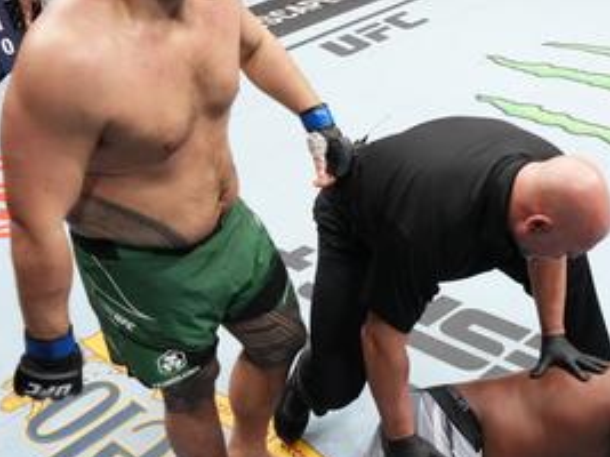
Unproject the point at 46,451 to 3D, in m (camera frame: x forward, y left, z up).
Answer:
(2.37, 0.67, -0.59)

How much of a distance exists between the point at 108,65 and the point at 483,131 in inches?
28.4

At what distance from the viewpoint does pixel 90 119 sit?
143cm

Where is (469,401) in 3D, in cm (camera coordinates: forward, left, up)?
(184, -36, -37)

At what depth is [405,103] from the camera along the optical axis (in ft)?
13.5

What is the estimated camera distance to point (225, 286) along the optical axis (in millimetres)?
1787

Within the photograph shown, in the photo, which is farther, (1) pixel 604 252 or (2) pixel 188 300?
(1) pixel 604 252

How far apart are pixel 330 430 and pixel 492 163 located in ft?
3.48

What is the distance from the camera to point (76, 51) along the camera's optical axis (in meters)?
1.41

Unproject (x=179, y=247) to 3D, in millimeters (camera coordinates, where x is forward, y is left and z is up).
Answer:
(1710, 239, -38)

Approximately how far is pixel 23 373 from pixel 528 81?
3.19 metres

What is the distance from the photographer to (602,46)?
4.50 m

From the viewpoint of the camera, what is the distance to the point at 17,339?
2.87 m

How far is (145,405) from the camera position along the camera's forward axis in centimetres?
249

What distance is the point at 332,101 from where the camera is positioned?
422 centimetres

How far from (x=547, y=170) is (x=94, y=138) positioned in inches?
29.8

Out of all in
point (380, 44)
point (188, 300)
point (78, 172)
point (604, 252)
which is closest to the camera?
point (78, 172)

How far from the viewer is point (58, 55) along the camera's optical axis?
140 centimetres

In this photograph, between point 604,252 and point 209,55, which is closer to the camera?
point 209,55

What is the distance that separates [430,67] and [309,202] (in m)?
1.47

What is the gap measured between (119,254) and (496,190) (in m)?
0.72

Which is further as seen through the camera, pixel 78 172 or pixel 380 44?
pixel 380 44

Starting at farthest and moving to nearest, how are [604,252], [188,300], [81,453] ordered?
[604,252] > [81,453] > [188,300]
